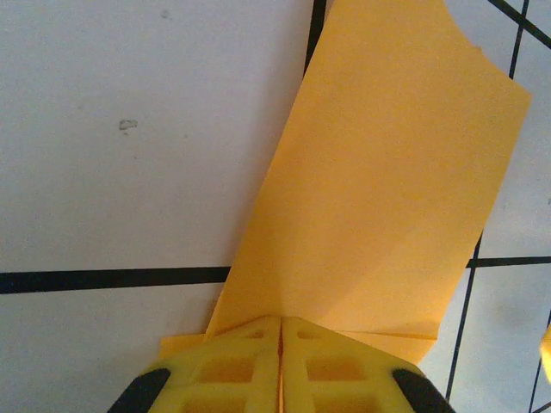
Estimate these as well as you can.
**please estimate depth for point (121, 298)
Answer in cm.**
About 7.1 cm from the camera.

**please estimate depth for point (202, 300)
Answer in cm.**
About 8.1 cm from the camera.

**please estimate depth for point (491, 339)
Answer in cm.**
About 16.5 cm from the camera.

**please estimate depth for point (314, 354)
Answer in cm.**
About 7.1 cm from the camera.

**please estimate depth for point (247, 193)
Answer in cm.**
About 8.3 cm from the camera.

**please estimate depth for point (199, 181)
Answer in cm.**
About 7.6 cm from the camera.

